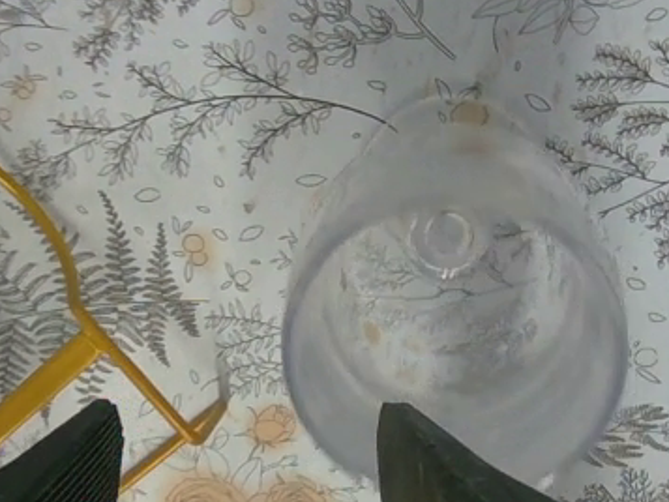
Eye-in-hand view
In the real scene, the point at 214,261 and the point at 415,291 are separated by 0.081 m, point to point.
The depth of the point at 409,225 is 0.309 m.
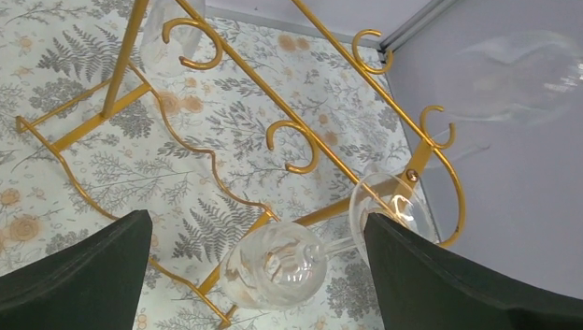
In the real scene, the point at 52,318 and the point at 485,193 are separated by 0.836 m, point to point.
The depth of the point at 274,179 is 0.630 m.
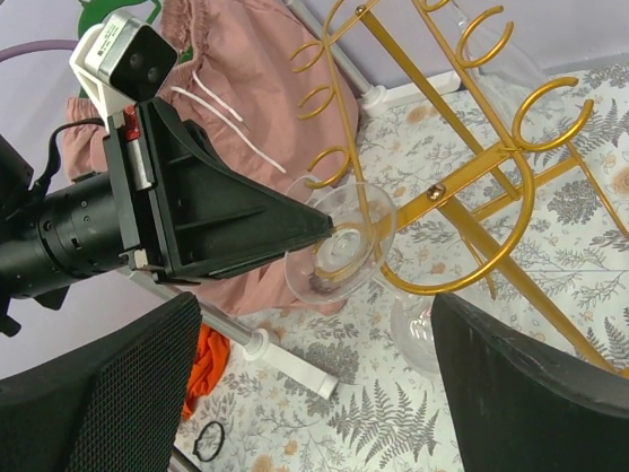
In the real scene, the point at 189,155 and the point at 73,173 are separated by 0.357 m, point to point.
The depth of the point at 228,419 is 0.746 m.
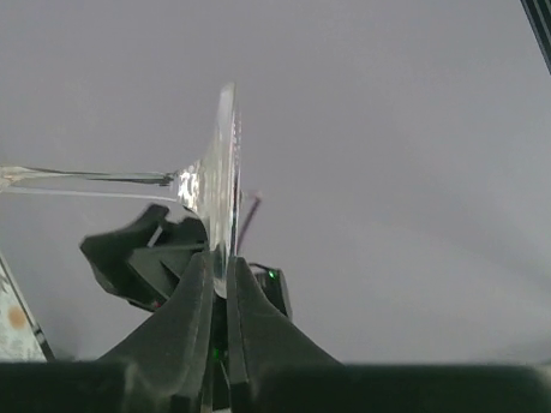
In the real scene, the point at 438,346 and the point at 247,94 are separated by 0.525 m, point to point.
The depth of the point at 438,346 is 0.887 m.
